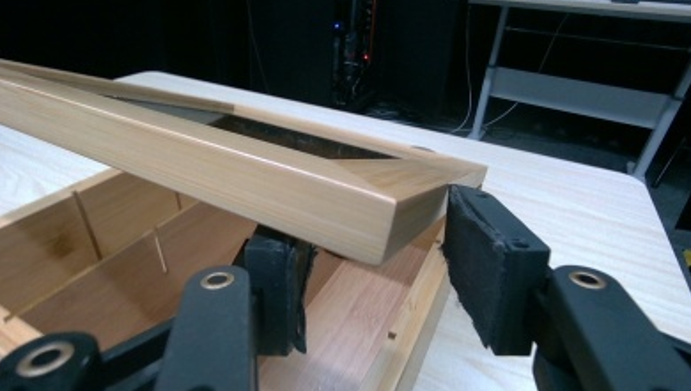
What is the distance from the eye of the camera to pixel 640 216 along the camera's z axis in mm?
384

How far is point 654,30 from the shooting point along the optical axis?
1.613 m

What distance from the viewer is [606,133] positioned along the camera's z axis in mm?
2157

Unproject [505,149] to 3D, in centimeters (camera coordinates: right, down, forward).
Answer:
(21.1, -6.1, 50.5)

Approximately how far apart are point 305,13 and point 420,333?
180.1 cm

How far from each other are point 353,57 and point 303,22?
0.472 m

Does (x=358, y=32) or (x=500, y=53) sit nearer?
(x=500, y=53)

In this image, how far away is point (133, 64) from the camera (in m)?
1.571

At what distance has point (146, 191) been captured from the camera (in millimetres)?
277

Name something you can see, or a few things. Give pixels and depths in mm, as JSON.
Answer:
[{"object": "tea box lid", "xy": [238, 170], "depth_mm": 83}]

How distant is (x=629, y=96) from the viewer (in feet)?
5.572

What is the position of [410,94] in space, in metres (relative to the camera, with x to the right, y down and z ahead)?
(0.369, -0.577, 2.186)

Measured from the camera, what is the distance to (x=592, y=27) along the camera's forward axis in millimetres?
1728

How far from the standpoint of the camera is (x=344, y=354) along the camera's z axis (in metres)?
0.232

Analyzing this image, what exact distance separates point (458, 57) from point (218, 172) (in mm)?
2250

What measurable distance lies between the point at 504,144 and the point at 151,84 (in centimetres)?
190.0

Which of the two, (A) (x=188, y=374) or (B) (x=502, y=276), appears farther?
(B) (x=502, y=276)

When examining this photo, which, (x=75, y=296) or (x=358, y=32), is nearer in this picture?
(x=75, y=296)
